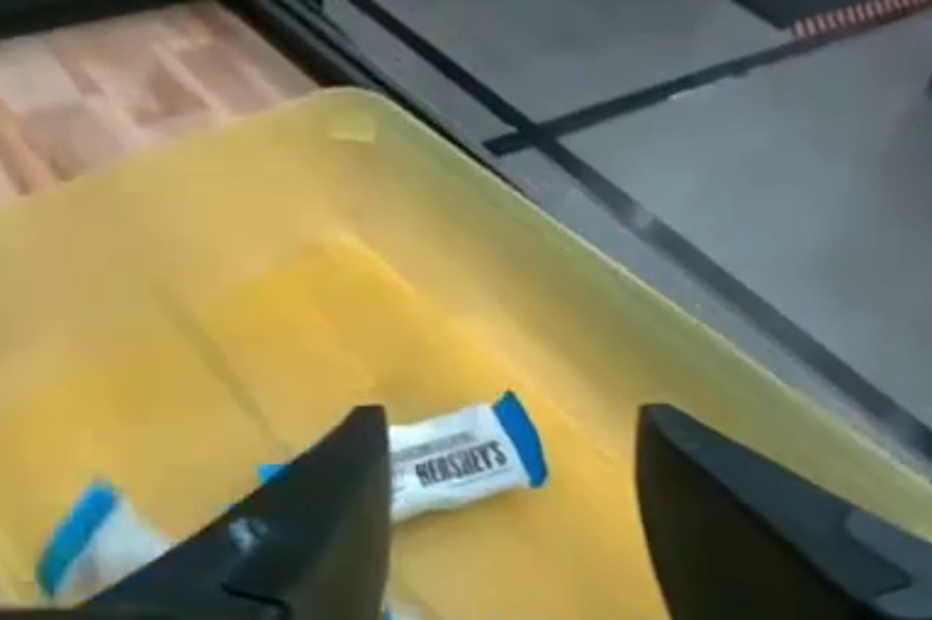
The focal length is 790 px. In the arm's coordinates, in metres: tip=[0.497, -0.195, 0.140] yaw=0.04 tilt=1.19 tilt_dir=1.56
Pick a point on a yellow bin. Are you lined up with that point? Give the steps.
Yellow bin: pixel (412, 368)
Going straight down, the gripper lands: below the image
Gap right in the image ~ -0.011 m
Gap up in the image ~ 0.135 m
Image right, in the arm's axes = (cos(yaw), sin(yaw)) = (cos(0.04), sin(0.04)) = (0.999, 0.040)
Image up, in the arm's axes = (-sin(yaw), cos(yaw)) = (-0.040, 0.999)
Move = gap right * image right + gap up * image up = -0.011 * (0.999, 0.040) + 0.135 * (-0.040, 0.999) = (-0.016, 0.134) m
Target = tip + move = (0.497, -0.195) + (-0.016, 0.134) = (0.481, -0.061) m
Distance to move = sqrt((-0.016)**2 + 0.134**2) = 0.135 m
Lined up (within 0.02 m)? 0.135 >= 0.02, so no
